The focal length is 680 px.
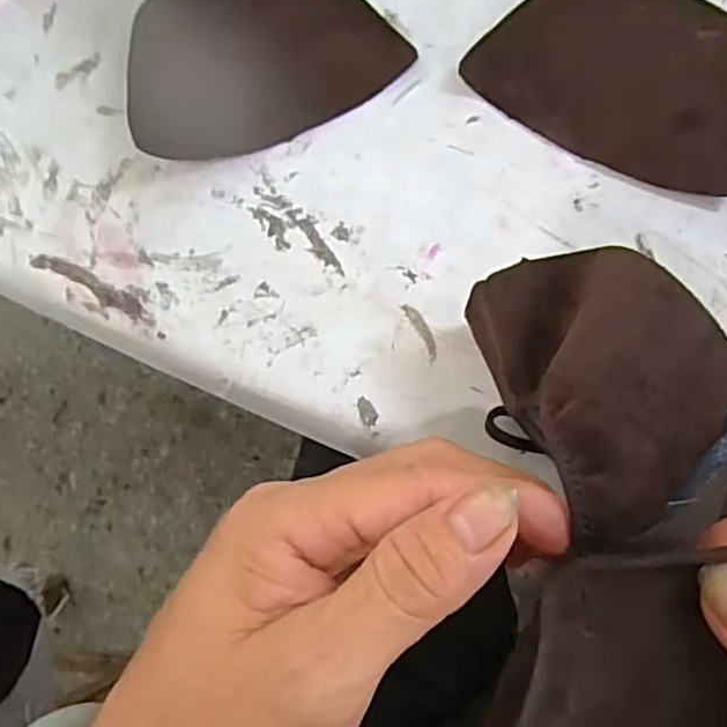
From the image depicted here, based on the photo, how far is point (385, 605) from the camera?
0.455 feet

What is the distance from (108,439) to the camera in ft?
3.463

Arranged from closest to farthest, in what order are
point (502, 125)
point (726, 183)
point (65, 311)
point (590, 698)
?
point (590, 698) → point (726, 183) → point (502, 125) → point (65, 311)

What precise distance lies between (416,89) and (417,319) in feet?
0.297

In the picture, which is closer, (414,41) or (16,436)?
(414,41)

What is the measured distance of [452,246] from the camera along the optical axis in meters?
0.265

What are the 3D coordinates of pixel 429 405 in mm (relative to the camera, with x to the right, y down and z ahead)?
(27, 17, 258)

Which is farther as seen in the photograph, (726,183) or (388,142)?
(388,142)

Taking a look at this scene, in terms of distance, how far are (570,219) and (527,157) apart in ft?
0.097

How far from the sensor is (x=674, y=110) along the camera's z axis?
0.249 meters

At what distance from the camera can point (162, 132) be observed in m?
0.277

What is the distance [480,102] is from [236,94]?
0.094m

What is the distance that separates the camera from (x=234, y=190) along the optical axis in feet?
0.944

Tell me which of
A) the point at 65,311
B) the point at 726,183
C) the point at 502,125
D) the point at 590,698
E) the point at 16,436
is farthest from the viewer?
the point at 16,436

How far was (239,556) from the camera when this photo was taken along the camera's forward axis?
6.21 inches

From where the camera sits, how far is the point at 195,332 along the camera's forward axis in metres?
0.281

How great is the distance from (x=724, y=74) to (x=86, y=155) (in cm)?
24.9

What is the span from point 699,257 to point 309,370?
6.14 inches

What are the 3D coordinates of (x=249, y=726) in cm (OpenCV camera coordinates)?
(-2.2, 7.5, 13.8)

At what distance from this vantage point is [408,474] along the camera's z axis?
166 millimetres

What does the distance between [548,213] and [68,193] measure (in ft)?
0.621

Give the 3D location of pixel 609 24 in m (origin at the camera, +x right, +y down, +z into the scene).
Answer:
(0.096, -0.129, 0.259)

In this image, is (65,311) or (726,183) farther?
(65,311)
